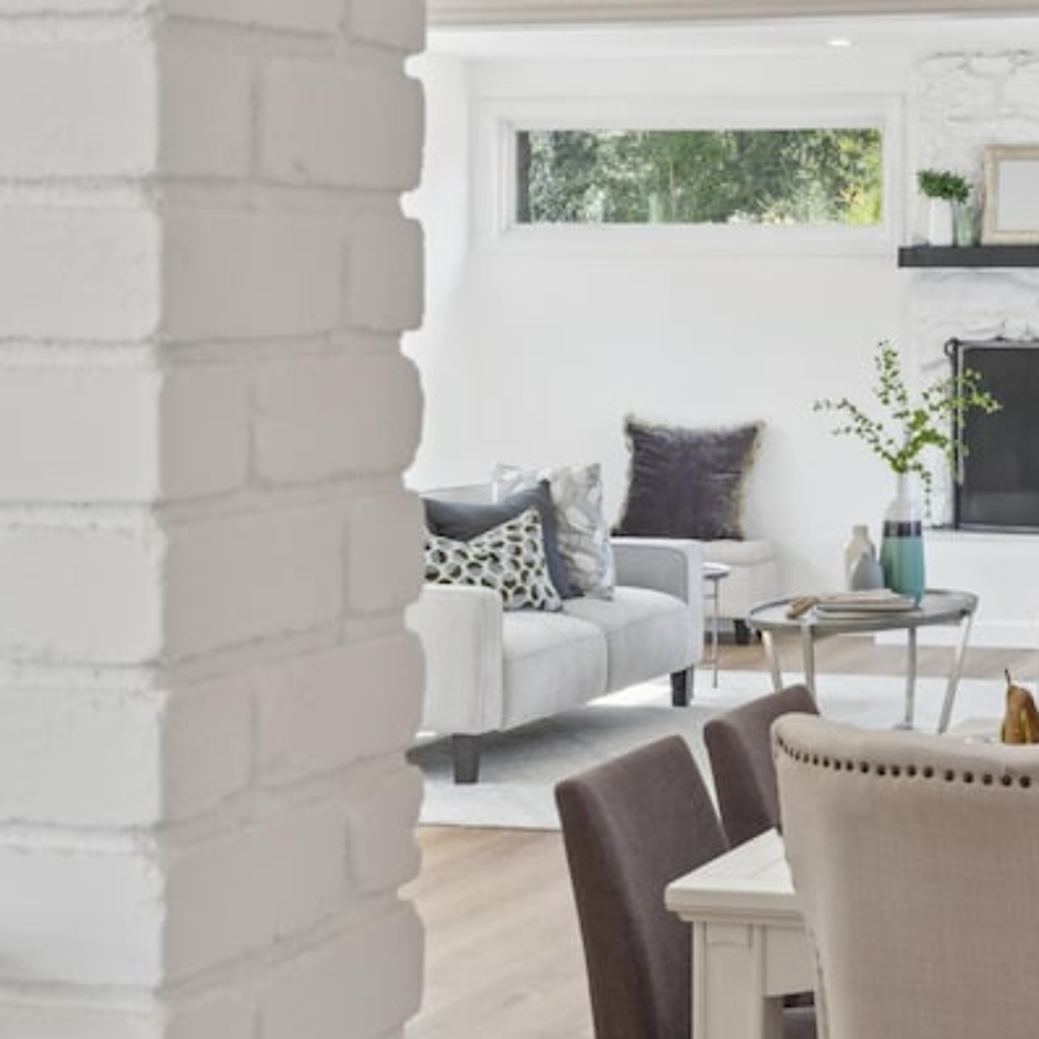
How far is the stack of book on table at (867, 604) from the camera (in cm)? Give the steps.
Opposite edges: (815, 607), (917, 599)
Actual size ≈ 31.5 cm
Size in pixels = √((917 - 815)² + (607 - 599)²) = 102 px
Focal length ≈ 2500 px
Distance = focal length × actual size / size in pixels = 2500 × 31.5 / 102 = 772.1 cm
